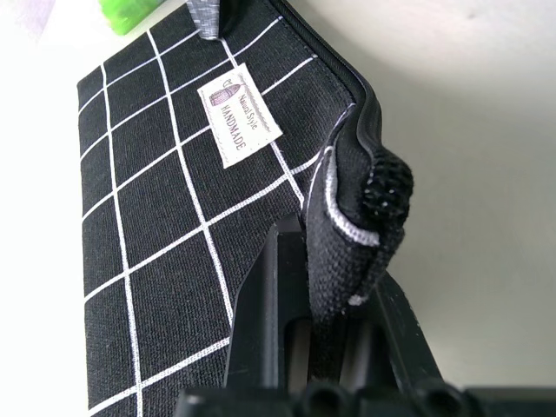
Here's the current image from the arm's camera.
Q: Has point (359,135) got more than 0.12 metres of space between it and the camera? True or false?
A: false
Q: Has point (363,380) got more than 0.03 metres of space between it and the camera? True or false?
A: true
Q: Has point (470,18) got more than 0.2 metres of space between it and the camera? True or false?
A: false
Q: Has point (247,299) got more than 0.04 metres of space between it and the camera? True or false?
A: true
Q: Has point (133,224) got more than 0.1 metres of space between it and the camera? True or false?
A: true
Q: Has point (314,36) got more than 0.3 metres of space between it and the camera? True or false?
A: false
